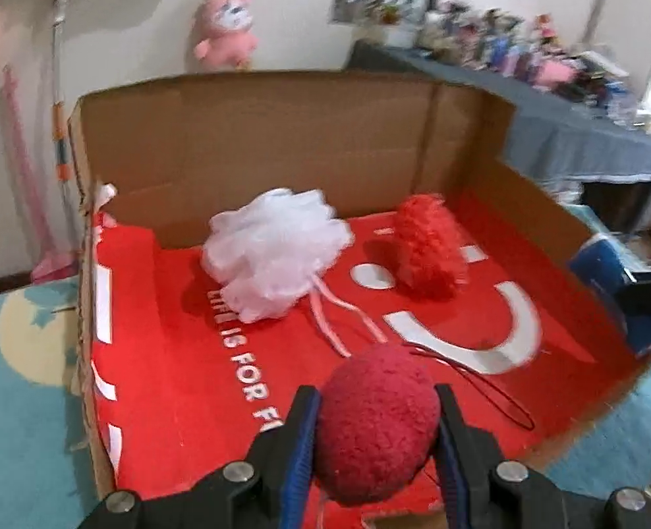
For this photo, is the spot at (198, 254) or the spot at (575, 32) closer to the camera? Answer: spot at (198, 254)
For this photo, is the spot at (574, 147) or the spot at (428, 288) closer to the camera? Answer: spot at (428, 288)
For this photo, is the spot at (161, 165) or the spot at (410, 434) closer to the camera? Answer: spot at (410, 434)
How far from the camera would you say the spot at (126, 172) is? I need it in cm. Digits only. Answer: 25.5
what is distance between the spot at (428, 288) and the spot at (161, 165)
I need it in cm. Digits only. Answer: 21.7
